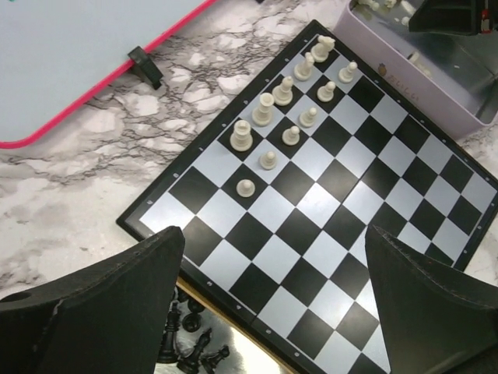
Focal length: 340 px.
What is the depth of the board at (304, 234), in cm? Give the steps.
Physical size ≈ 27.9 cm
Edges: (232, 319), (414, 107)
Size in the image = √((414 - 232)² + (319 - 107)²) = 279 px
Depth = focal length × physical size / size in the image = 340 × 27.9 / 279 = 34.0 cm
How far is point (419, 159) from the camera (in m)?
0.35
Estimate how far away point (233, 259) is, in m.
0.29
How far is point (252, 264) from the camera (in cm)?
29.5
